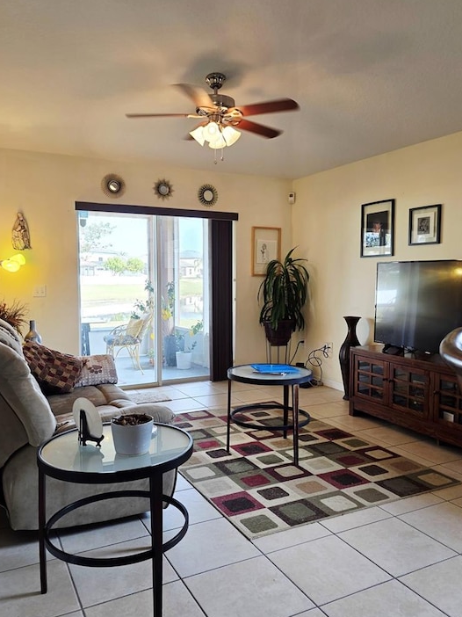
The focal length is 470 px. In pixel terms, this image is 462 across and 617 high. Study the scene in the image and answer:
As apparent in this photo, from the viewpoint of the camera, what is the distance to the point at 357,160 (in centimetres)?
503

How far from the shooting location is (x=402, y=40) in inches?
97.9

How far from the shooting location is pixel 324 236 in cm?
561

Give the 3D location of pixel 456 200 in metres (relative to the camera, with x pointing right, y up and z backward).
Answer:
(1.93, 0.92, -4.01)

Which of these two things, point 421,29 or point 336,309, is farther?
point 336,309

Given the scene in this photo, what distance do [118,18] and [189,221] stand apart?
3.59 metres

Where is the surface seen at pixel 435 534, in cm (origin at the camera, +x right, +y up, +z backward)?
(103, -114, -236)

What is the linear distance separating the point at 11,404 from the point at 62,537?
0.72 meters

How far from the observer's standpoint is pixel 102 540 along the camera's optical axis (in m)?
2.30

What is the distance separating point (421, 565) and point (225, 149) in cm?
379

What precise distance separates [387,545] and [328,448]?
1.28 m

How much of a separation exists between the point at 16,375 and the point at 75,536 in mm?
879

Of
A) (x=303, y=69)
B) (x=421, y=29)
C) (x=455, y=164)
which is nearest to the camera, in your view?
(x=421, y=29)

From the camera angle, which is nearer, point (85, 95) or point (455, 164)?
point (85, 95)

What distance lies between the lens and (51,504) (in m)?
2.28

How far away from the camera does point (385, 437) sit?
3846 millimetres

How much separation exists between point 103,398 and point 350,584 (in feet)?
6.57

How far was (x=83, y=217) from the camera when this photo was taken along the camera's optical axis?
17.0 feet

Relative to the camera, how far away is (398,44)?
2525 millimetres

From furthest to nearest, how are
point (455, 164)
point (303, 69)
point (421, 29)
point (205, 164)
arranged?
point (205, 164)
point (455, 164)
point (303, 69)
point (421, 29)

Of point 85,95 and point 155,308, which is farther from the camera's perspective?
point 155,308

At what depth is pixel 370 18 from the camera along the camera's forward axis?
227 centimetres

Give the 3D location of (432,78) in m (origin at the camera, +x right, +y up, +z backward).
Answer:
(1.27, 1.44, -2.94)
